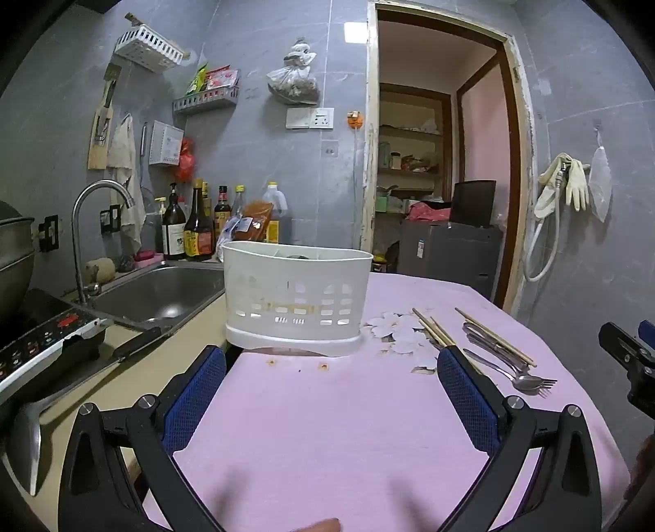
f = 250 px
> The spot at (x=225, y=104) is how far from the camera? Give it in centimetres.
74.8
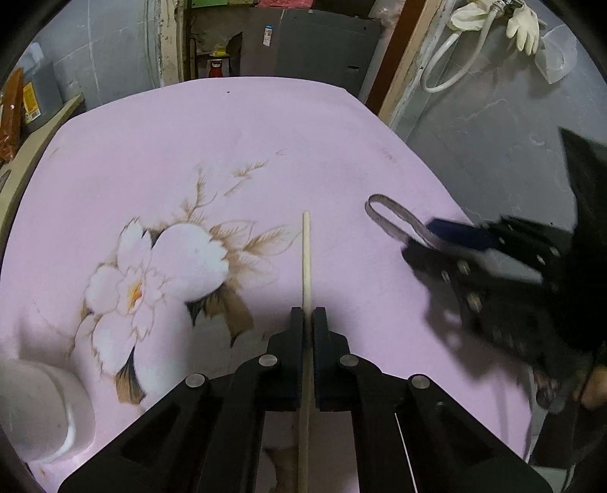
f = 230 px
> The spot at (x=276, y=344) is how far from the camera? Give it in centimetres.
9.0
